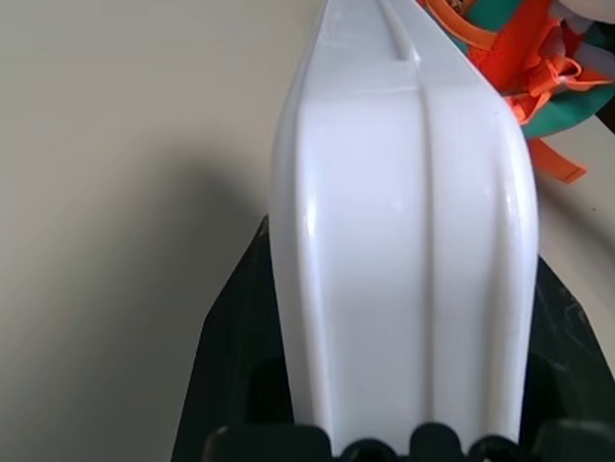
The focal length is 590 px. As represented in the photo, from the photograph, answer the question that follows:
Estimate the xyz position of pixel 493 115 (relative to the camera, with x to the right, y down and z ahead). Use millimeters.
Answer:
(23, -14, 70)

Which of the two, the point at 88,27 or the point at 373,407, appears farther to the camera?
the point at 88,27

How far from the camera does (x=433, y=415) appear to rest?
71 mm

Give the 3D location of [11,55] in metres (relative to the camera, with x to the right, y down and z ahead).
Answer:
(-0.140, -0.083, 0.281)

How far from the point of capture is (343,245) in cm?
6.8

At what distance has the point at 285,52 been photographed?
1.427ft

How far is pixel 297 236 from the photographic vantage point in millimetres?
68

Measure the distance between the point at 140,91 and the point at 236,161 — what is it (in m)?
0.063

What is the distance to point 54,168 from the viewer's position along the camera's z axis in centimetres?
25.1

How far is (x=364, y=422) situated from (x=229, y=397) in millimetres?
17

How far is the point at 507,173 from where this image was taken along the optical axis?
0.220 feet

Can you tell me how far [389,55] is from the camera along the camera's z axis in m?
0.085

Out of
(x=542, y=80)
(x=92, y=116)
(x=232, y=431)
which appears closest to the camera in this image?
(x=232, y=431)

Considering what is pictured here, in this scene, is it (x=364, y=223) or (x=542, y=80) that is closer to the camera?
(x=364, y=223)

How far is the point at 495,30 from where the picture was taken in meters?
0.378

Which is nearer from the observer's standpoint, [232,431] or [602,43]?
[232,431]

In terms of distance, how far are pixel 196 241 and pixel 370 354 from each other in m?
0.205

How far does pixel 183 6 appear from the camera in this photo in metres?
0.397

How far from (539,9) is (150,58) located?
248 millimetres

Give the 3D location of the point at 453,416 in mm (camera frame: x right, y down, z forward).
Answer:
(18, 22, 71)

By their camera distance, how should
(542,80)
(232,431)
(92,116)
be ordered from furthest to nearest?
1. (542,80)
2. (92,116)
3. (232,431)

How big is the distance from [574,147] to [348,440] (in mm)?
665

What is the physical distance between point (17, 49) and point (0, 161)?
77mm
